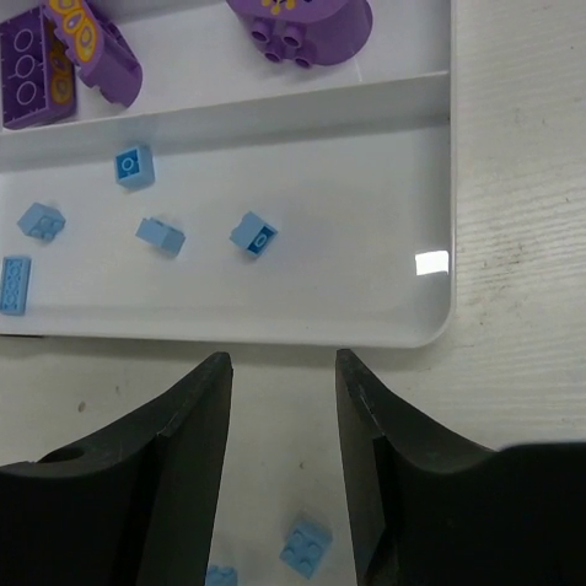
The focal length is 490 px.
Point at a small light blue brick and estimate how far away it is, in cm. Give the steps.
Pixel: (134, 168)
Endpoints: (135, 146), (135, 188)
Apparent span = 188 − 146 = 42 px
Physical span ≈ 2.1 cm
Depth = focal length × physical span ÷ apparent span = 490 × 2.1 ÷ 42 = 24.5 cm
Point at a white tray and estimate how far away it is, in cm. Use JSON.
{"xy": [337, 152], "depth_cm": 22.2}
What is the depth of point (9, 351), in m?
0.275
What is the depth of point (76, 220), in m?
0.265
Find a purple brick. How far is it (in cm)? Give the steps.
Pixel: (306, 31)
Endpoints: (250, 34), (369, 34)
Apparent span = 369 − 250 = 119 px
Physical span ≈ 5.4 cm
Depth = focal length × physical span ÷ apparent span = 490 × 5.4 ÷ 119 = 22.2 cm
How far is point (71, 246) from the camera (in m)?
0.264
